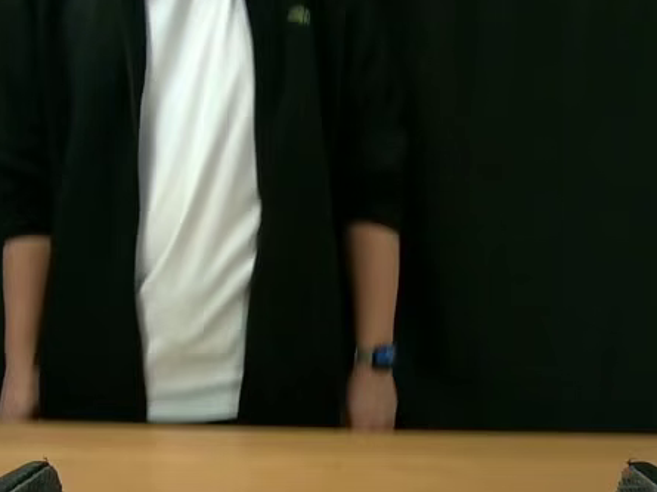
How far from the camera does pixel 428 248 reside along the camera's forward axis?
36.42 inches

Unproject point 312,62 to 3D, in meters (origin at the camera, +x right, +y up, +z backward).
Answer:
(-0.019, 0.213, -0.684)

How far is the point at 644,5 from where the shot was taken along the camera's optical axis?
87.7cm

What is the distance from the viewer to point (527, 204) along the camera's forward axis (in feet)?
3.06

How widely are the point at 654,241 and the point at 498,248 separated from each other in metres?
0.28

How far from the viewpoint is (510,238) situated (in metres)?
0.94

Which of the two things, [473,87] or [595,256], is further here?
[595,256]

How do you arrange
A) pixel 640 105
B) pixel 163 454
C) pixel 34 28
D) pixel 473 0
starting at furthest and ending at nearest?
pixel 640 105 → pixel 473 0 → pixel 34 28 → pixel 163 454

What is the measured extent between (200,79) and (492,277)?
0.56 m

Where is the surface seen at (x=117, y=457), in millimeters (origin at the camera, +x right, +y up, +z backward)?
(-232, -233, -617)

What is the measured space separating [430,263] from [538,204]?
7.92 inches

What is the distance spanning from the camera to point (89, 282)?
2.284ft

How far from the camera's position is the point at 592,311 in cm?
98.1

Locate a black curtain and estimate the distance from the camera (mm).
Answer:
[538, 149], 918 mm

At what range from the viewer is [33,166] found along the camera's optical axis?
0.72 meters

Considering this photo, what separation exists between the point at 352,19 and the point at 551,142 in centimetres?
40.3

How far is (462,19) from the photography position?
2.812 feet

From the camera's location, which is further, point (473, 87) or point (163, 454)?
point (473, 87)
